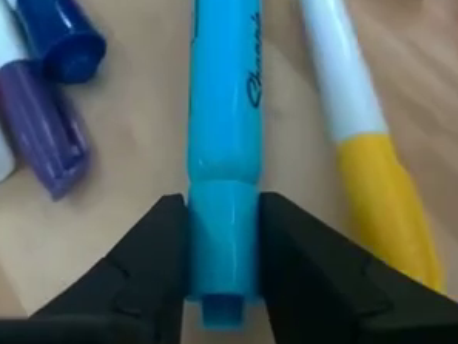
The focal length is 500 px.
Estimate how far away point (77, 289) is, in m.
0.065
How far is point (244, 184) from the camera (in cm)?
10.3
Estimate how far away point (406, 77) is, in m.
0.121
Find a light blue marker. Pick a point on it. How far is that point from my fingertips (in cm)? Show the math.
Where the fingertips would meet: pixel (225, 220), depth ≈ 11.0 cm
Light blue marker: pixel (224, 82), depth ≈ 11.0 cm
Ahead = object depth - fingertip depth = 11.0 - 11.0 = 0.0 cm
Right of the fingertips ≈ 0.0 cm
Down from the fingertips ≈ -3.0 cm
Distance = sqrt(ahead^2 + right^2 + down^2) = sqrt(0.0^2 + 0.0^2 + (-3.0)^2) = 3.0 cm
